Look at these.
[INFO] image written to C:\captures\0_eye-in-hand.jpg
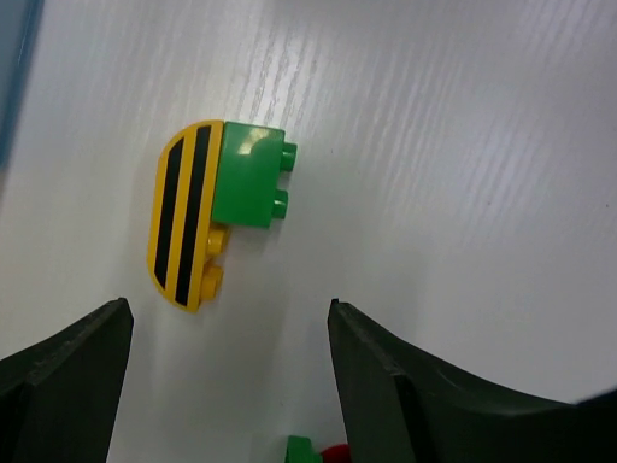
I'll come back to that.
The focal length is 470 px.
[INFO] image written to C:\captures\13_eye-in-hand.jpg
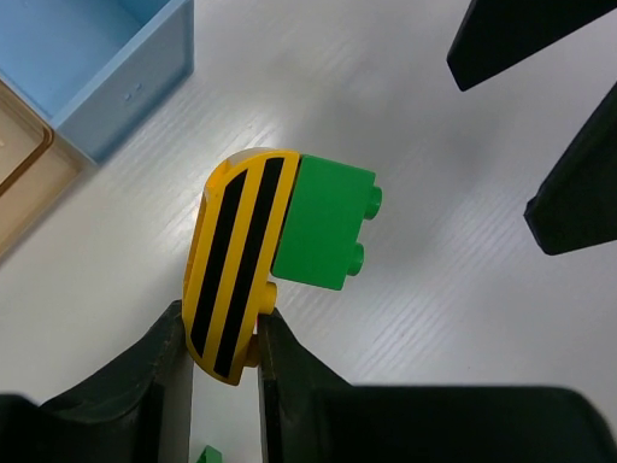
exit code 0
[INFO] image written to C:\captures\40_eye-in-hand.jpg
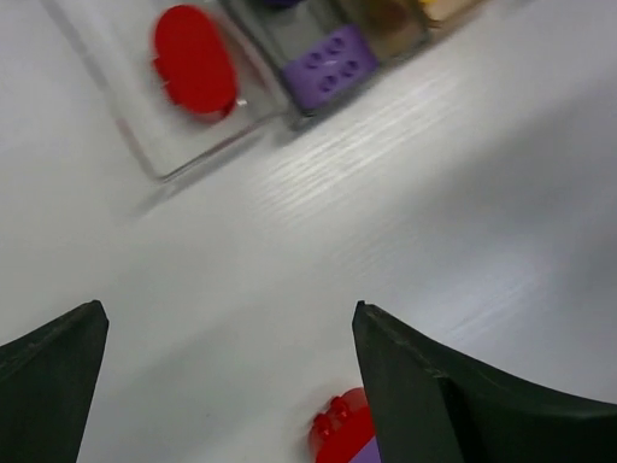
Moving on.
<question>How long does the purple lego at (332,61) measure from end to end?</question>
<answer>2.1 inches</answer>
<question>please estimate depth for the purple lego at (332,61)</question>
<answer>11.1 inches</answer>
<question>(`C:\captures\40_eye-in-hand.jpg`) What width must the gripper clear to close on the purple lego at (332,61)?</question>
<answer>1.2 inches</answer>
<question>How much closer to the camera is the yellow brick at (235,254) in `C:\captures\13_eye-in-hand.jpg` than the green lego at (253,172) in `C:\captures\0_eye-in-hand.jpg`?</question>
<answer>1.3 inches</answer>
